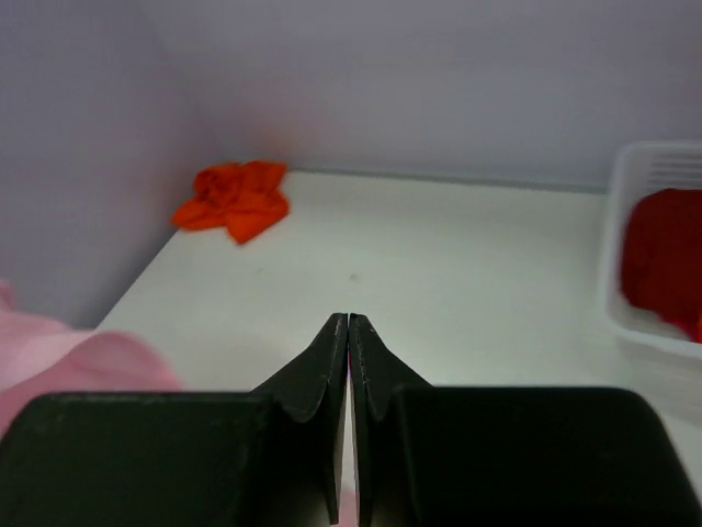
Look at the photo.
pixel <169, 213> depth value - 100.4 cm
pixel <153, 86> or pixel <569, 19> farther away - Pixel <153, 86>
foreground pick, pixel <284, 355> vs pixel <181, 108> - Pixel <284, 355>
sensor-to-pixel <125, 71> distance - 86.1 cm
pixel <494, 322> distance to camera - 62.2 cm
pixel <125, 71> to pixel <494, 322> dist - 84.2 cm
